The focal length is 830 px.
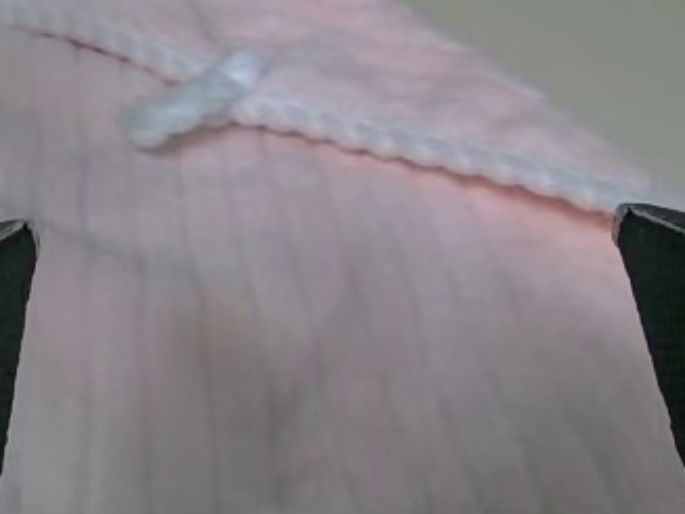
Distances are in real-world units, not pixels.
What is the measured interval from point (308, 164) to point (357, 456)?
0.085m

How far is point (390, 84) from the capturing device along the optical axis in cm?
24.7

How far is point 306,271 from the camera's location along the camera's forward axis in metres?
0.195

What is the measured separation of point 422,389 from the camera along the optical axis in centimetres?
17.6

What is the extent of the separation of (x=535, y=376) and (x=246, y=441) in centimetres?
6.3

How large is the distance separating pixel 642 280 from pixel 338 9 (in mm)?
197

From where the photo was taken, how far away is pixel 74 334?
173mm

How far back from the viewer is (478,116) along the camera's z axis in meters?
0.240

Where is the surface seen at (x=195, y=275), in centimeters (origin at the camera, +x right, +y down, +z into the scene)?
(-3.4, 0.4, 18.9)

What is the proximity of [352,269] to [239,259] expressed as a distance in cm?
2.7

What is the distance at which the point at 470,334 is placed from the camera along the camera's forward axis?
0.616 ft

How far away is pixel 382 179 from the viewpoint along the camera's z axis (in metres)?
0.220

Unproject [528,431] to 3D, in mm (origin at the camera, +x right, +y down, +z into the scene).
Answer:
(36, 34, 172)

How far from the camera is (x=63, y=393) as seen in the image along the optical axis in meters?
0.163

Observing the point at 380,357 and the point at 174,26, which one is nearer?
the point at 380,357

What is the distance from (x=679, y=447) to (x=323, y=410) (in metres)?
0.085

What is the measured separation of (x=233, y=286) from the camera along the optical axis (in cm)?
18.8

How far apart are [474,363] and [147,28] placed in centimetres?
15.0

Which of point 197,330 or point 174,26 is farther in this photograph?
point 174,26

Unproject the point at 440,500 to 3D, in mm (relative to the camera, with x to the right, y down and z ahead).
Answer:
(18, 44, 159)
